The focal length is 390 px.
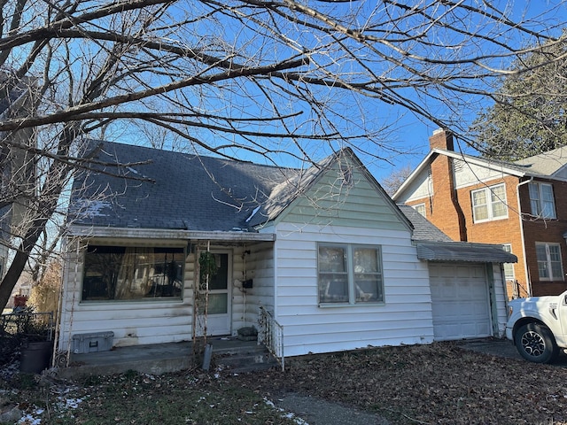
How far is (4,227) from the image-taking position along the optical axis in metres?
11.8

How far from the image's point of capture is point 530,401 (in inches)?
229

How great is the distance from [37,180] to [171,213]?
2.74 m

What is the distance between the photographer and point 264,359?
793 centimetres

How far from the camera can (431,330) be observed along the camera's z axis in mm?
10266

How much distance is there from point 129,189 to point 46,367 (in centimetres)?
416

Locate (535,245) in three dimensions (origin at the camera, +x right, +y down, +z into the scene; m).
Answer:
(11.04, 1.45, 17.22)

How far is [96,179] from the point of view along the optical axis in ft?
30.6

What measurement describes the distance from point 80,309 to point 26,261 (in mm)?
1737

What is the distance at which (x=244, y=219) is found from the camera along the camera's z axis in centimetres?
1002

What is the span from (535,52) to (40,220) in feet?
27.7

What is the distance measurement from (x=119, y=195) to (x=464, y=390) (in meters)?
7.91

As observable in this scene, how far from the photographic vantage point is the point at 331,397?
6.19 metres

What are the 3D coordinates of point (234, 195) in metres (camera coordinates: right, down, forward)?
(-1.37, -0.48, 10.98)

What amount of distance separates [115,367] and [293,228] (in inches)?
174

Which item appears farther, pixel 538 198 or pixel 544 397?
pixel 538 198

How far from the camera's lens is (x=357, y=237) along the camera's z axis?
382 inches

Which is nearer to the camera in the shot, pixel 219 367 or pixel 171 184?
pixel 219 367

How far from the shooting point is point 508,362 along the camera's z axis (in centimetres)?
848

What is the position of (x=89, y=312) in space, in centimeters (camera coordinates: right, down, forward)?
(-397, 203, 802)

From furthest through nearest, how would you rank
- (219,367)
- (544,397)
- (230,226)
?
(230,226) → (219,367) → (544,397)

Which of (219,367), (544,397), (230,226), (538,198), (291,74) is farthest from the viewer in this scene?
(538,198)

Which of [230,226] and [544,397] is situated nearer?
[544,397]
